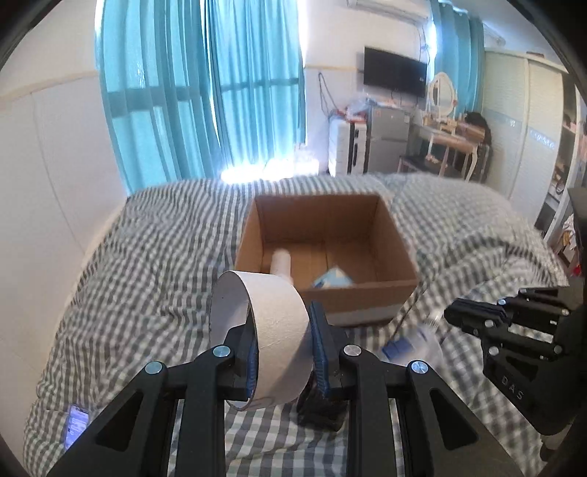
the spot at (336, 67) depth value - 1603 millimetres
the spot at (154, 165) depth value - 1011 millimetres
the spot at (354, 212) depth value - 377 millimetres
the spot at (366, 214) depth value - 378 millimetres
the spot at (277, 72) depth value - 1723 millimetres
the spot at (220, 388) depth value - 63 millimetres
